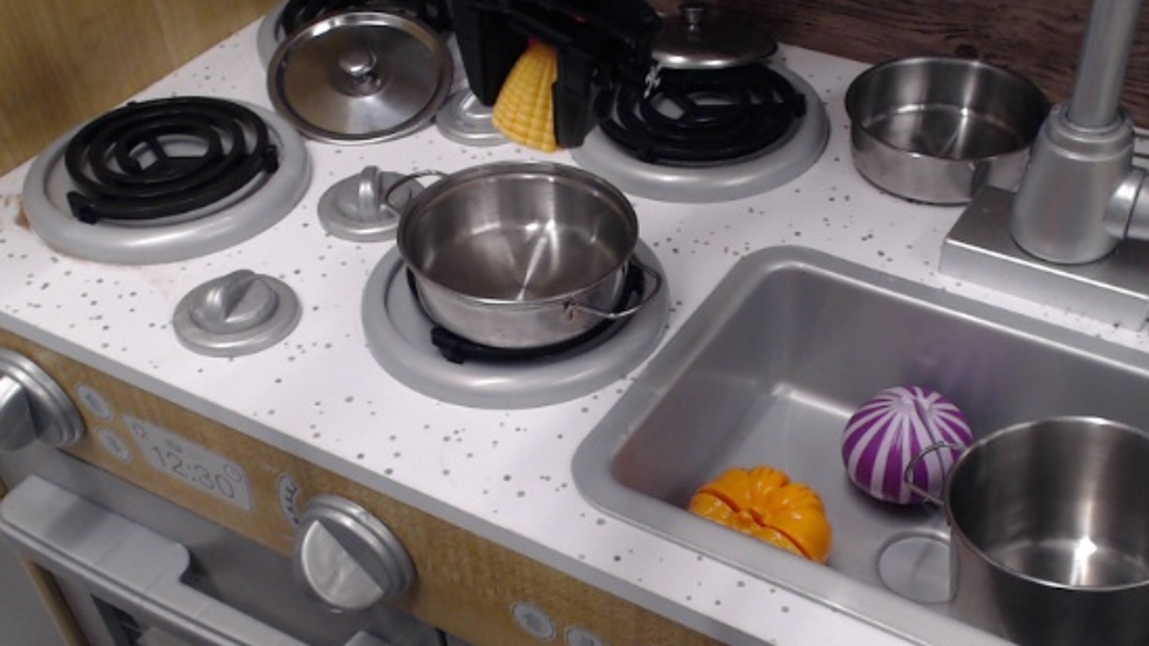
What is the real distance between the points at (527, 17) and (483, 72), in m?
0.035
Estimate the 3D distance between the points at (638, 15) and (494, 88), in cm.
8.7
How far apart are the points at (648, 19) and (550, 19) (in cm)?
4.4
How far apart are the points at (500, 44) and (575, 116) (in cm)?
4.7
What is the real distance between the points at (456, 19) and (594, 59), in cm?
6.3
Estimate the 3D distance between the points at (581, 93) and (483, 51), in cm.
4.9
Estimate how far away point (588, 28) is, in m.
0.466
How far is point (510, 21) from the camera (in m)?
0.485
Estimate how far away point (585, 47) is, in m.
0.466
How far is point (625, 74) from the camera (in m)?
0.471
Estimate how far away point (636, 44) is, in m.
0.460
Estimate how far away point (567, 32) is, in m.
0.475
